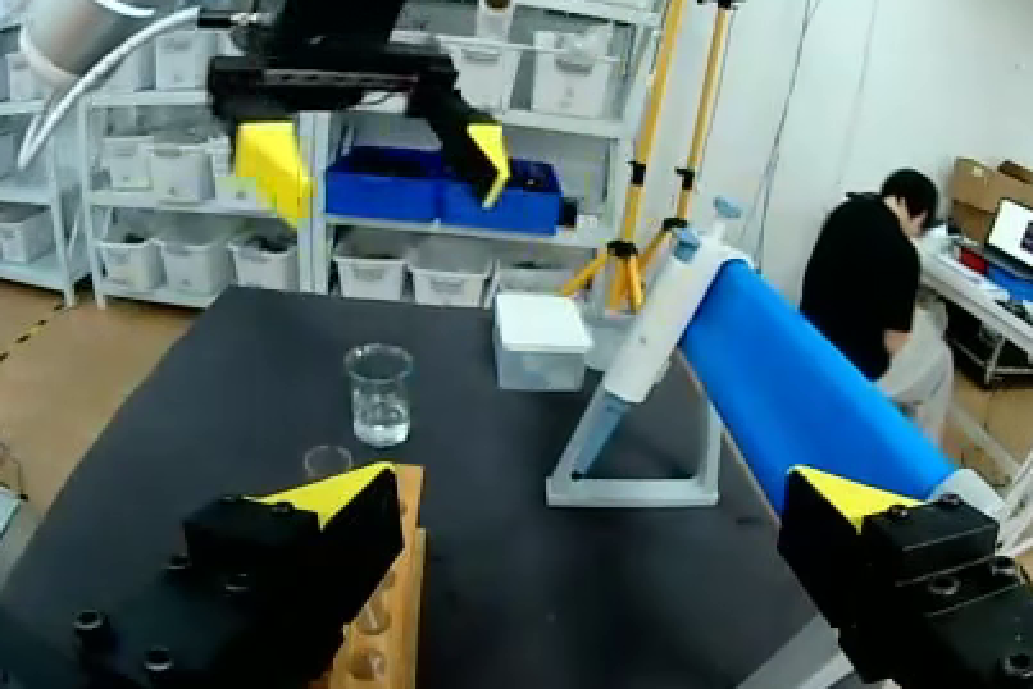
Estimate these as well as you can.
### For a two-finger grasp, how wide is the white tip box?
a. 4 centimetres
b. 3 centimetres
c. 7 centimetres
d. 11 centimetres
d.

